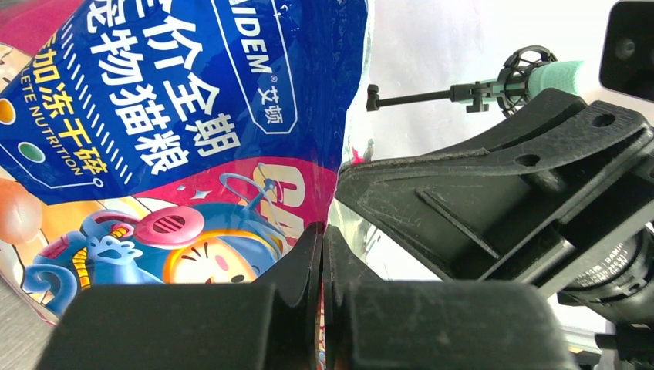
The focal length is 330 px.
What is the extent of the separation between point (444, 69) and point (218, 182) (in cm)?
54.1

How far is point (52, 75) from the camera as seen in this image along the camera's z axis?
12.2cm

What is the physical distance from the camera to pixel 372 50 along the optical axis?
62.3 cm

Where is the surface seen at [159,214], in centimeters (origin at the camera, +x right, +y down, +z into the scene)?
(-7.8, 1.3, 15.5)

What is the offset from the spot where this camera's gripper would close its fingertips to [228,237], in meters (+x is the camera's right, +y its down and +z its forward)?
(-0.045, 0.007, 0.015)

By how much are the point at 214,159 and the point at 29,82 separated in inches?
2.83

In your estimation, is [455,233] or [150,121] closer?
[150,121]

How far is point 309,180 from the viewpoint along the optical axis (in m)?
0.144

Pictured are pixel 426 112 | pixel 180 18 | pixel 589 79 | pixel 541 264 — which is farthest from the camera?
pixel 426 112

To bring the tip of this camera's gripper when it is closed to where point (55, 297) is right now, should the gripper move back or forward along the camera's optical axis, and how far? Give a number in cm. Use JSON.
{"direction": "forward", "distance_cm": 3.2}

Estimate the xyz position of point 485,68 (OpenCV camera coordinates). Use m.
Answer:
(0.263, -0.195, 0.549)

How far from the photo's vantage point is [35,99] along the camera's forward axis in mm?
126

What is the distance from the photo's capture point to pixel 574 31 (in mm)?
469

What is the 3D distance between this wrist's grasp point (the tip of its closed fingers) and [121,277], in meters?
0.113

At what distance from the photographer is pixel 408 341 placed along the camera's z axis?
0.099 feet

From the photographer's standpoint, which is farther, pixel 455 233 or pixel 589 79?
pixel 589 79

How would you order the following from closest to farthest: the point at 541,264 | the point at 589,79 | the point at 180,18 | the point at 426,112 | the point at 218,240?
the point at 180,18 < the point at 541,264 < the point at 218,240 < the point at 589,79 < the point at 426,112

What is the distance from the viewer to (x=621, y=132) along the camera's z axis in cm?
12.5

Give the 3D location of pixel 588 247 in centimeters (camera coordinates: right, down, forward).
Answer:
(10.9, 2.5, 13.8)

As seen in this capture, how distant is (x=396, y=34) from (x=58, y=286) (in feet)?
1.925

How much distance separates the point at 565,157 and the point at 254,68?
0.407ft

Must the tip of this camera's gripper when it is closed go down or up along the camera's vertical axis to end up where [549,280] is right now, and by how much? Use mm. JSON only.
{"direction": "down", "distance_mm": 23}

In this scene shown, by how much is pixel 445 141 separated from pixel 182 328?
67.3cm

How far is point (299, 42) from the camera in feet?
0.385

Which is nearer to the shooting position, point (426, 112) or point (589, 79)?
point (589, 79)

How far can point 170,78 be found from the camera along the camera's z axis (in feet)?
0.396
